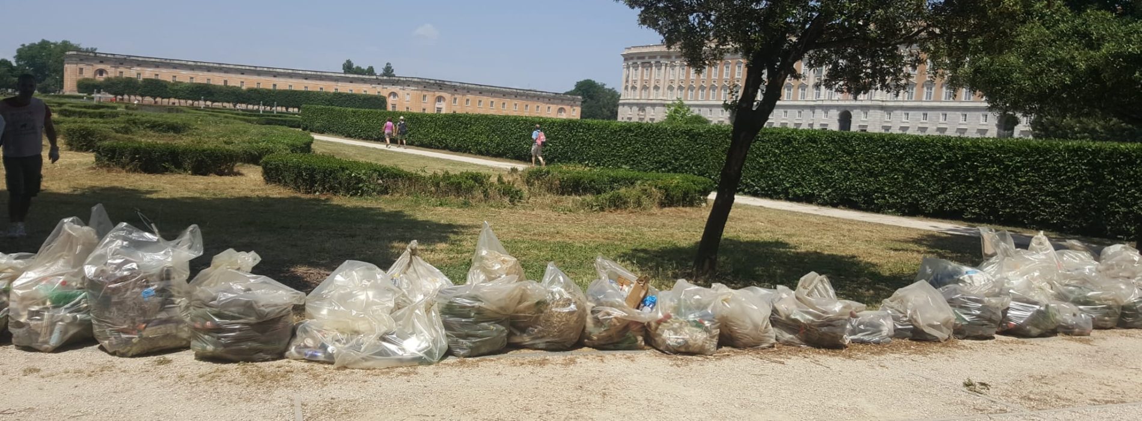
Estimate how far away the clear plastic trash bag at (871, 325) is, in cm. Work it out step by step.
Edges: (849, 328), (894, 328)
Actual size ≈ 34.5 cm
Apparent size = 894 - 849 = 45 px
Focal length ≈ 820 px
Distance = focal length * actual size / apparent size = 820 * 34.5 / 45 = 628.7 cm
